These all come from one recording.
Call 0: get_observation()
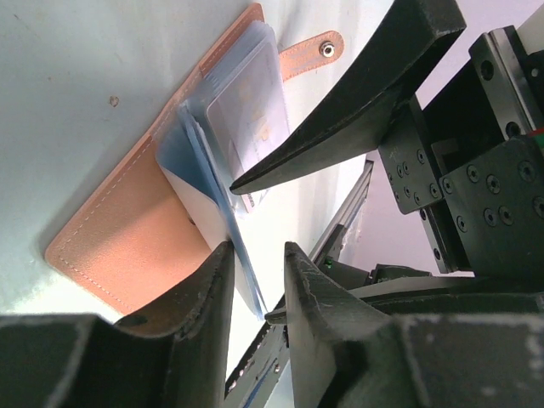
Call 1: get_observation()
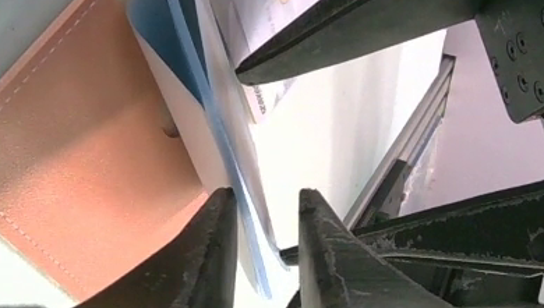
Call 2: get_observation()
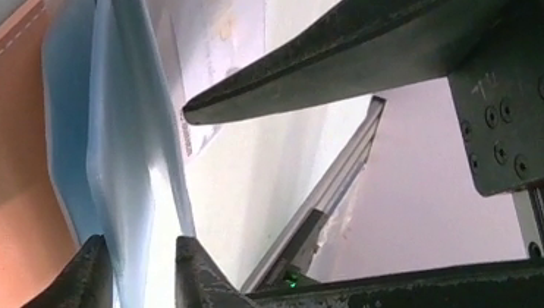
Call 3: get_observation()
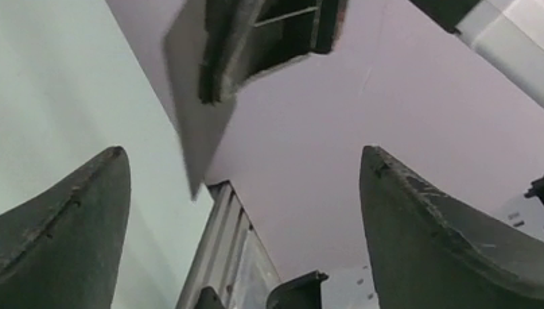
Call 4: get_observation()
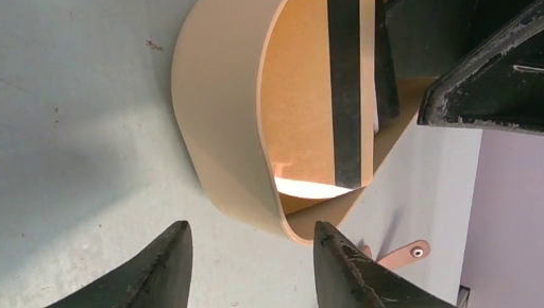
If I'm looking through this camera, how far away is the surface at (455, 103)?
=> ~6.2 inches.
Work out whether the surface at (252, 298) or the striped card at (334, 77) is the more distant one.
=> The surface at (252, 298).
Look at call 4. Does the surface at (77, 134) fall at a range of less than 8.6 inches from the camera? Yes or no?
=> Yes.
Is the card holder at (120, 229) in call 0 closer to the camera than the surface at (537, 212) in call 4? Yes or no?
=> Yes.
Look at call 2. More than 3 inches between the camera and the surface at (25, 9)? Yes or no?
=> Yes.
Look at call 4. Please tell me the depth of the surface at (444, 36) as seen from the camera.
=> ~8.9 inches.
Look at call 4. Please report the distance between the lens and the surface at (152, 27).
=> ~5.9 inches.
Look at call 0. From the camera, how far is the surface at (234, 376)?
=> ~12.5 inches.
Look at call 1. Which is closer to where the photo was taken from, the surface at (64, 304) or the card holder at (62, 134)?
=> The card holder at (62, 134).
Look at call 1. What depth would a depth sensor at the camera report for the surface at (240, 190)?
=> ~6.4 inches.
